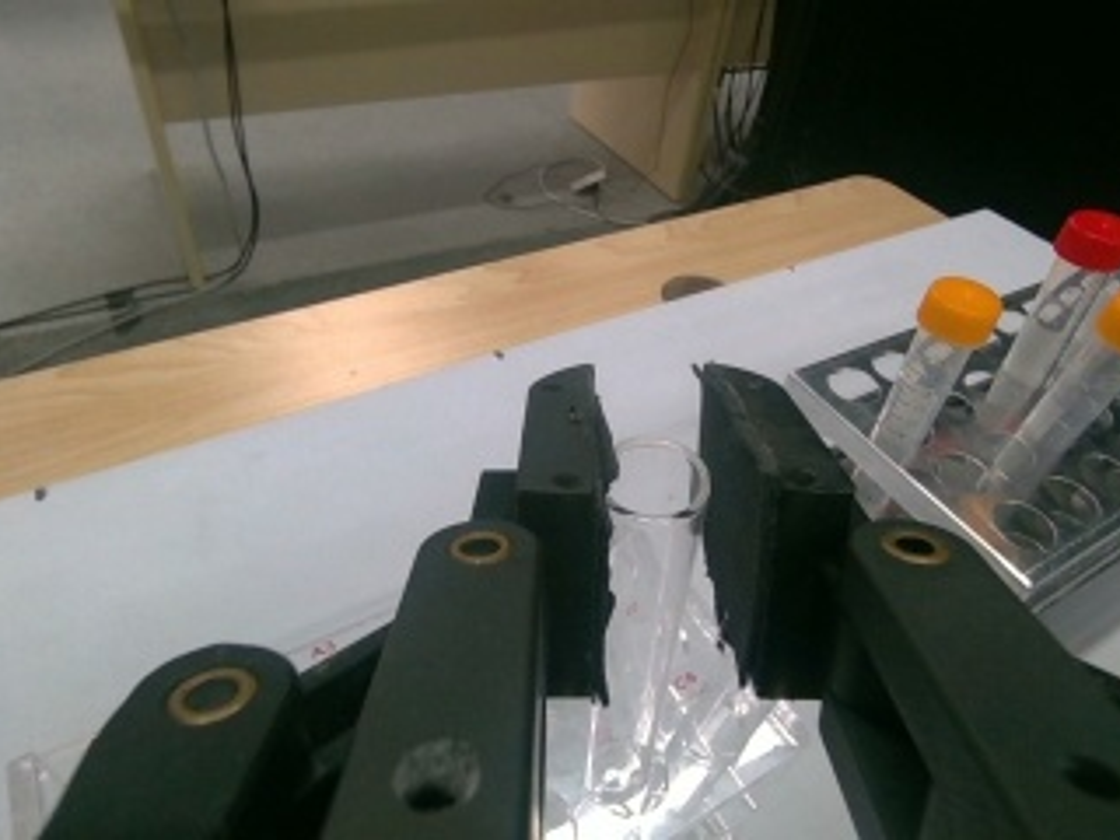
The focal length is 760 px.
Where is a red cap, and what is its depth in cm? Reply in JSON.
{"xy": [1093, 239], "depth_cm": 23.8}
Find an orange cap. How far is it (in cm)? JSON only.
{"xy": [960, 309], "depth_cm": 21.4}
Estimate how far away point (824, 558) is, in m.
0.079
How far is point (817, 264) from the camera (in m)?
0.471
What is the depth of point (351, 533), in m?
0.292
